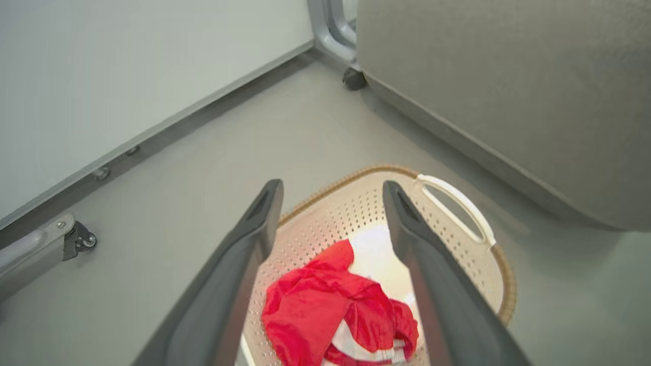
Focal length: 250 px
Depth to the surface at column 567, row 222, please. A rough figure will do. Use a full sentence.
The camera sees the surface at column 567, row 222 at a depth of 41 cm.
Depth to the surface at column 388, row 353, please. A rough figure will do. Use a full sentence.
The camera sees the surface at column 388, row 353 at a depth of 32 cm.
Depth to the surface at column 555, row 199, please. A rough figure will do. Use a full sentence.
The camera sees the surface at column 555, row 199 at a depth of 34 cm.
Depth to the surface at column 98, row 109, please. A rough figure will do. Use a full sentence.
The camera sees the surface at column 98, row 109 at a depth of 49 cm.
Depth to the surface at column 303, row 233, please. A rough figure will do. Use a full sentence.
The camera sees the surface at column 303, row 233 at a depth of 37 cm.
